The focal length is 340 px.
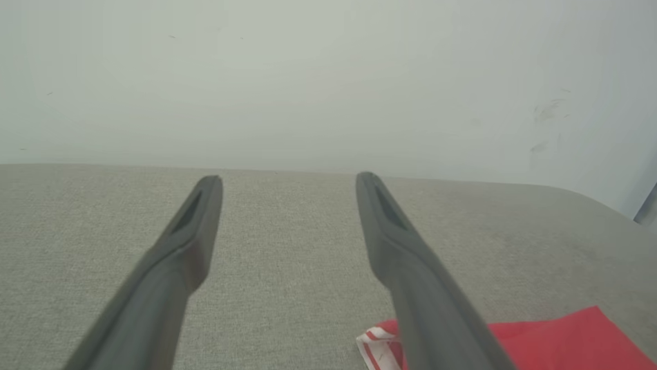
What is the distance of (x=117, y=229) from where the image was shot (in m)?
0.323

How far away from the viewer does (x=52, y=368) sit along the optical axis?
0.204 metres

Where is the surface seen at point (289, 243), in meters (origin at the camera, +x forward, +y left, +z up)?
(0.354, 0.040, -0.059)

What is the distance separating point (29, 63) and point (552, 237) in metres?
0.843

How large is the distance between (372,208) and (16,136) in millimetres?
749

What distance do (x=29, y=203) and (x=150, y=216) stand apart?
133mm

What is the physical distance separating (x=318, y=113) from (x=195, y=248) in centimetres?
61.5

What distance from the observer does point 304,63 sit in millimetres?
618

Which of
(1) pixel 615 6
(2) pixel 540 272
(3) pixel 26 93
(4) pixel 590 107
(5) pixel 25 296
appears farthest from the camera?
(4) pixel 590 107

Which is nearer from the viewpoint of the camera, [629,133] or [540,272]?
[540,272]

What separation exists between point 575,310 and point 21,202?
582 millimetres

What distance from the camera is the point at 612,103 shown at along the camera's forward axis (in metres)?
0.851

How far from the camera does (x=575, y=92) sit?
80.6cm

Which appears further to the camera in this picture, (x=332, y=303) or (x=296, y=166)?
(x=296, y=166)

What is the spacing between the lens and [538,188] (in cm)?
64.4

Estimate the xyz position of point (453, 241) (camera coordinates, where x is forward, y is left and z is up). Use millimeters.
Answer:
(412, -147, -65)

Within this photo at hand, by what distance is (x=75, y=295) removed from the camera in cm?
25.0

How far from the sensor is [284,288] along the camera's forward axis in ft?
0.985

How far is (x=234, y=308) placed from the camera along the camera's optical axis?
27.3cm

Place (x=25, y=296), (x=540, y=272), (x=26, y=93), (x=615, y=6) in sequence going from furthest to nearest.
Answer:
(x=615, y=6), (x=26, y=93), (x=540, y=272), (x=25, y=296)

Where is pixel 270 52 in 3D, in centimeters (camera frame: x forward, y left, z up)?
(59.3, 10.4, 24.1)

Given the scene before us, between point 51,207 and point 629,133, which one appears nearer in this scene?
point 51,207

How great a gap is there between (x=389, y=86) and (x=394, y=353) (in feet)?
1.759
